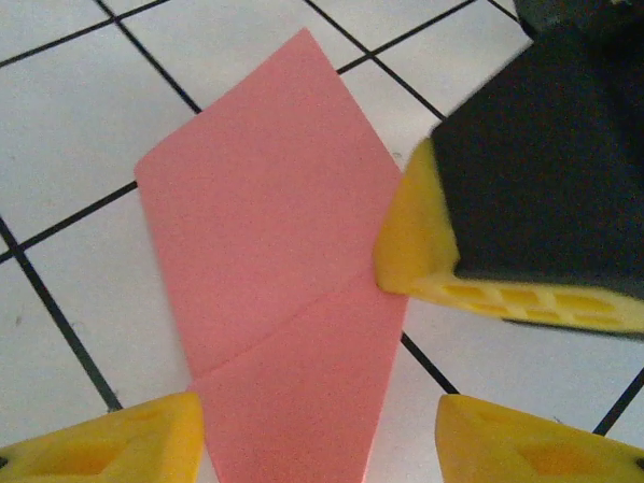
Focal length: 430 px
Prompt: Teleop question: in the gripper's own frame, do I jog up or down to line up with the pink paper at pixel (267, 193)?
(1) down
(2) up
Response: 2

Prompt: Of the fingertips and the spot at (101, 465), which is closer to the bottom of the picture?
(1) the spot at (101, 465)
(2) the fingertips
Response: 1

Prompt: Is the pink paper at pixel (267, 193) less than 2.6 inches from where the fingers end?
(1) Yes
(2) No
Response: 2

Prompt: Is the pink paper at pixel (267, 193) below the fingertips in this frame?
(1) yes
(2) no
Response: 2

